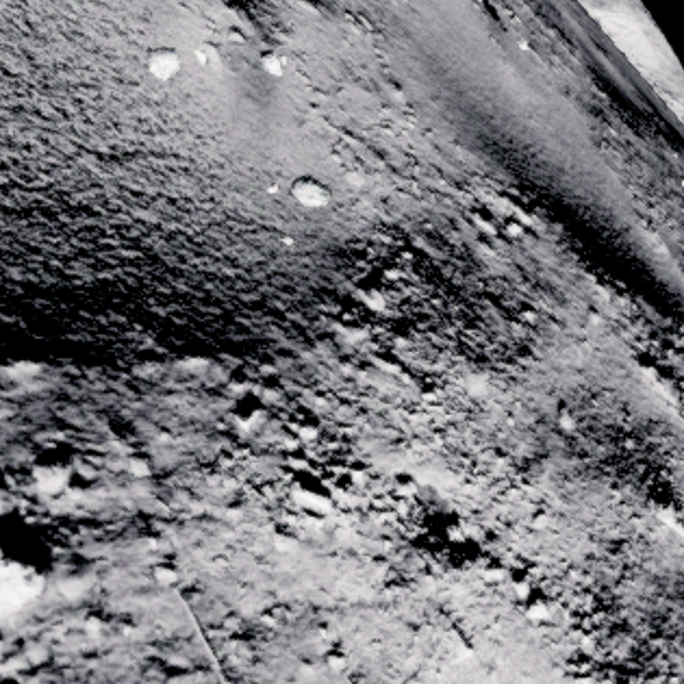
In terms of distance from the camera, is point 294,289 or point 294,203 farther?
point 294,203

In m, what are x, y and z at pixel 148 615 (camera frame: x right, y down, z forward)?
(-0.20, 0.28, 0.82)

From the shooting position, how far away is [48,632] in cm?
76

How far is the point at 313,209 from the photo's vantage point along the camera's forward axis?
1.27m

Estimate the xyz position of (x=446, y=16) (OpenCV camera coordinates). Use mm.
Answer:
(356, -1111, 2197)

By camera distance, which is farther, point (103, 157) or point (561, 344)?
point (561, 344)

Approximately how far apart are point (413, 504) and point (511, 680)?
29cm

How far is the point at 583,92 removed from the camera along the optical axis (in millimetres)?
3170

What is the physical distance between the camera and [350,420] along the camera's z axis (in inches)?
44.4

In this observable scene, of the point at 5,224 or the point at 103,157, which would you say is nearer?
the point at 5,224

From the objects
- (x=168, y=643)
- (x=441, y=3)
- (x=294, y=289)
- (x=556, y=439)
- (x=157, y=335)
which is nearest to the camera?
(x=168, y=643)

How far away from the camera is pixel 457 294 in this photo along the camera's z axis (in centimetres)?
147

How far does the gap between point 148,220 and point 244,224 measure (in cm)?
17

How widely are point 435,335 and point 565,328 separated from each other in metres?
0.52

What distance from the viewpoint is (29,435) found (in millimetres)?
806

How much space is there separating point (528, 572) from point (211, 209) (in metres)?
0.82

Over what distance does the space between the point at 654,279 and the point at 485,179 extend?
35.7 inches

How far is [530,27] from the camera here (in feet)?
10.1

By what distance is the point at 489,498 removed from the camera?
50.2 inches

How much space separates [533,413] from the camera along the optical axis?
4.84ft

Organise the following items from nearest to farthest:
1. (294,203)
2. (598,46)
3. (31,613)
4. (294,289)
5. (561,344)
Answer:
(31,613) < (294,289) < (294,203) < (561,344) < (598,46)

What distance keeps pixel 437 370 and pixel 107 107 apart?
0.73 metres

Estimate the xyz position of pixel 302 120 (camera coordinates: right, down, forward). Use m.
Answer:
(-0.08, -0.45, 1.36)
